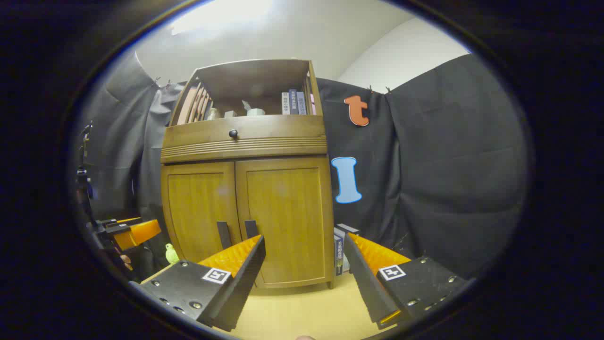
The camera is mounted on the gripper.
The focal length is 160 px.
(1) What is the depth value of pixel [215, 241]? A rough figure will do.
Solution: 35 cm
(2) which one is more distant the shoe cabinet at [245, 141] or pixel [346, 89]
Solution: pixel [346, 89]
